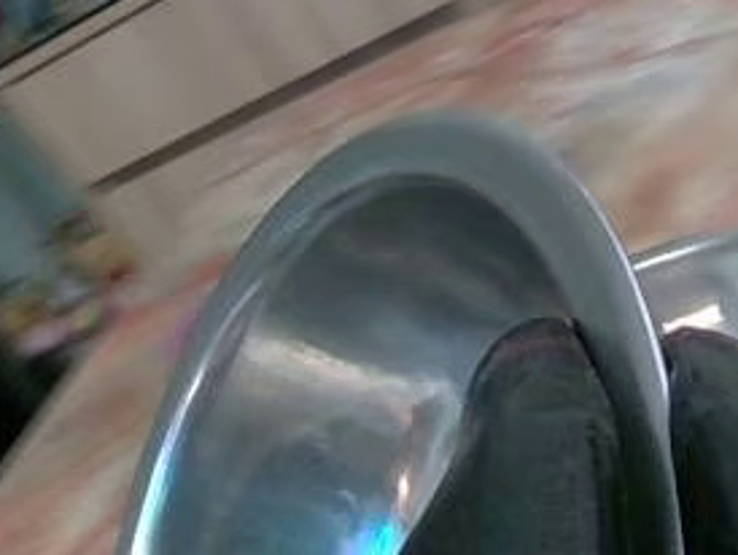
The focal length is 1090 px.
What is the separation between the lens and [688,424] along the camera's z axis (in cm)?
7.6

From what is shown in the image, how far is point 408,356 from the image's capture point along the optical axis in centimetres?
16.4

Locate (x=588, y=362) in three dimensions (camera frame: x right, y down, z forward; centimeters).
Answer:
(1.7, 0.7, 8.5)

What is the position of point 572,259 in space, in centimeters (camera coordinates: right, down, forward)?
(1.9, -0.2, 10.0)

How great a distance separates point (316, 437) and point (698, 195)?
374 millimetres

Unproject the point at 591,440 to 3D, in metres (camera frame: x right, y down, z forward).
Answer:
(0.015, 0.011, 0.071)

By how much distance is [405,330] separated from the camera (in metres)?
0.16

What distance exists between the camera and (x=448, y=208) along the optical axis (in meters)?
0.14

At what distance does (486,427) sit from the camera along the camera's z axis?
76 mm

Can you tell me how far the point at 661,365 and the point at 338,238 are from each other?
83mm

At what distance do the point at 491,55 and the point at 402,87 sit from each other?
0.09m

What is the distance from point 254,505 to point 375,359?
0.103 ft

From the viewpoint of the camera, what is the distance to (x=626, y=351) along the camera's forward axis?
87 millimetres

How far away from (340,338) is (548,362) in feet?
0.29

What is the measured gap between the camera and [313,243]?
164mm

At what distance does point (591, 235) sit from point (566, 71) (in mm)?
691

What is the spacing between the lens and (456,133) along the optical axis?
0.424 ft

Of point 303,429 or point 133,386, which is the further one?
point 133,386

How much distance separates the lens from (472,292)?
0.15 metres
